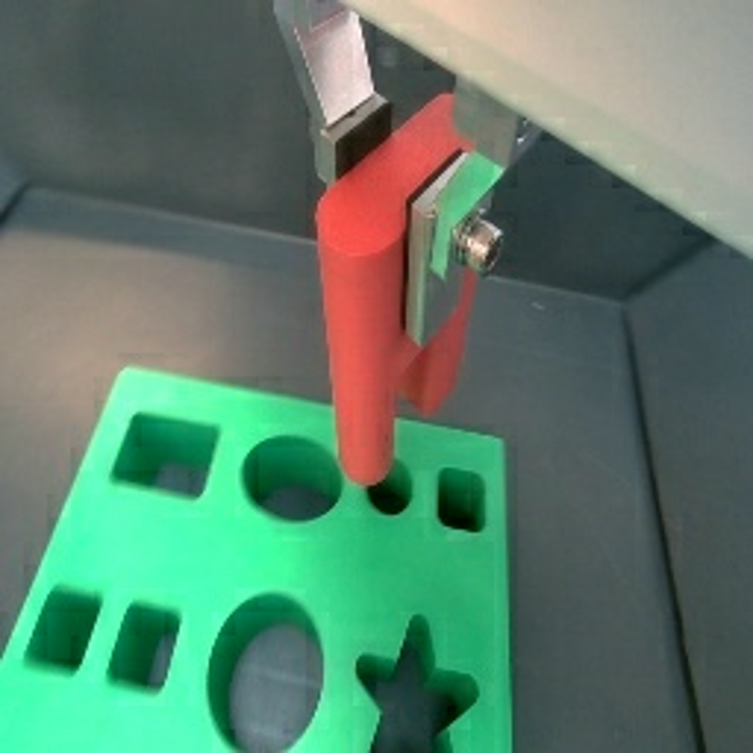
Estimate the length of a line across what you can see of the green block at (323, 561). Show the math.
Real size ~ 23.2 cm
Opposite edges: (45, 561), (504, 561)
Size in pixels = 504 - 45 = 459 px
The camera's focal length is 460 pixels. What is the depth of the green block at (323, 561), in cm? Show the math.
Depth = focal length * real size / size in pixels = 460 * 23.2 / 459 = 23.3 cm
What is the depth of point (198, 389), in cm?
27.4
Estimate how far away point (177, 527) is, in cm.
23.7
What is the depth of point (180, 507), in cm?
24.2
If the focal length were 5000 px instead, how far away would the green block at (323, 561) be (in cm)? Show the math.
Depth = focal length * real size / size in pixels = 5000 * 23.2 / 459 = 252.7 cm
